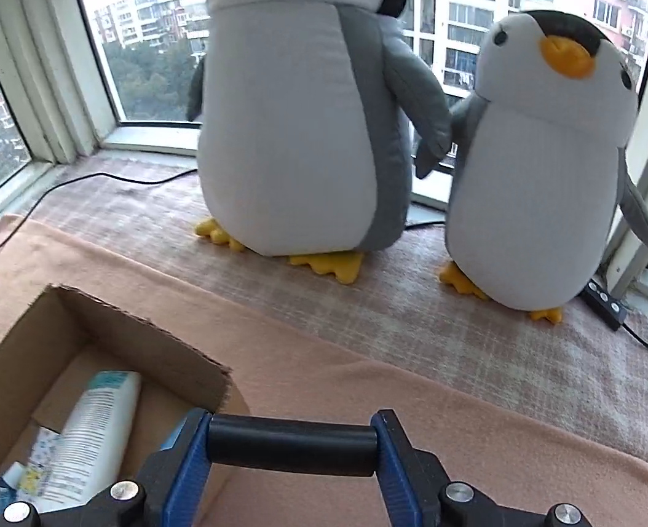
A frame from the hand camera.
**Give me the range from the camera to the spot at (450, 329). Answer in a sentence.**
That's 0.259 metres.

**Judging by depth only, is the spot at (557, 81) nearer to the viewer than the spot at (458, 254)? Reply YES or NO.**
YES

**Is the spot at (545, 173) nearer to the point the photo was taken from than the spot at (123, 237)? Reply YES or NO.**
YES

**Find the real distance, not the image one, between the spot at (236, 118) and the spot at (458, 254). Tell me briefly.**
About 0.184 metres.

